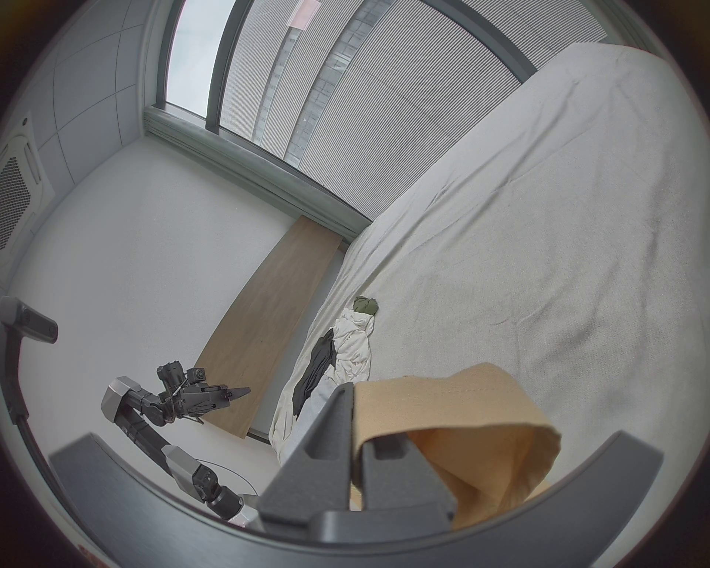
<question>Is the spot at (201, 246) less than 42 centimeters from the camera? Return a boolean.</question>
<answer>False</answer>
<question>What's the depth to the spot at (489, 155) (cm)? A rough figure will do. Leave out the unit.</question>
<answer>43</answer>
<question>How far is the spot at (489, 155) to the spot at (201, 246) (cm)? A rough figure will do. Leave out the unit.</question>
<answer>155</answer>
